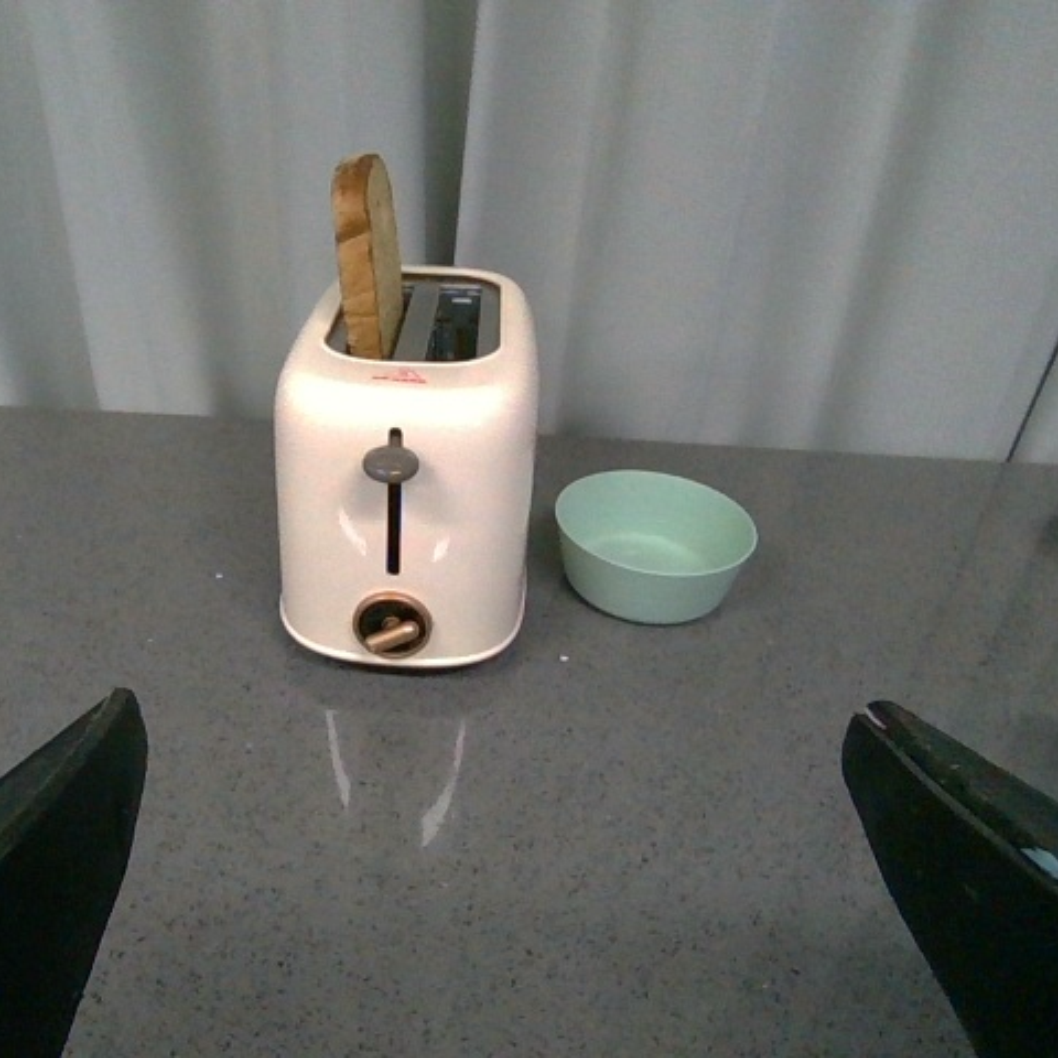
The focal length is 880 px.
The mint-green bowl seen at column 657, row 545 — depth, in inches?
It's roughly 23.0 inches from the lens.
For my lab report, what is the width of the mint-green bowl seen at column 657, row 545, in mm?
I'd estimate 114 millimeters.
